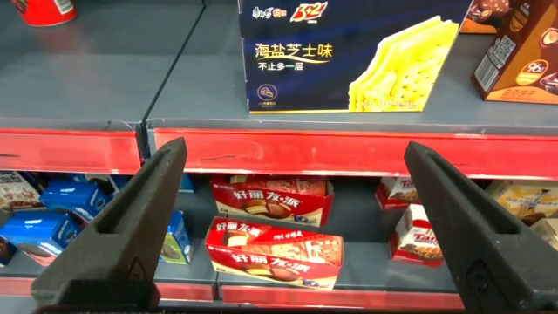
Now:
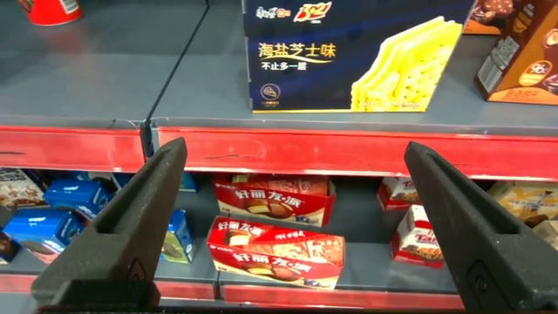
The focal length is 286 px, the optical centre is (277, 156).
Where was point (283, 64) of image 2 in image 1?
[280, 65]
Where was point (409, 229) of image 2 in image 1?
[407, 229]
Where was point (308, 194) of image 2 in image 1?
[306, 194]
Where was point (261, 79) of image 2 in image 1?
[258, 80]
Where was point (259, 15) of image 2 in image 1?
[255, 15]
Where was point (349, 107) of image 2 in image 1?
[346, 107]
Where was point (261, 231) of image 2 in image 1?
[260, 232]
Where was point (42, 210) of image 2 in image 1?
[38, 212]
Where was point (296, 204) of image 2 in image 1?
[295, 204]
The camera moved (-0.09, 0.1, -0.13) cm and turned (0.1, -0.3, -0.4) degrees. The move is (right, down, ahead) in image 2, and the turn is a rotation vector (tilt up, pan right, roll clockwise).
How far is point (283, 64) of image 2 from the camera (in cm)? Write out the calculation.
Match in image 1: (280, 65)
Lens distortion: small
Corrected for the turn = (280, 65) rotated by (-0.1, 0.3, 0.4) degrees = (282, 66)
Parallax in y = 66 - 64 = 2 px, too small to triangulate
Estimated depth ≈ 23.1 cm
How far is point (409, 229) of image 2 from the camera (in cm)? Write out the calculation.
Match in image 1: (407, 229)
Lens distortion: small
Corrected for the turn = (407, 229) rotated by (-0.1, 0.3, 0.4) degrees = (408, 231)
Parallax in y = 231 - 229 = 2 px, too small to triangulate
Estimated depth ≈ 52.9 cm
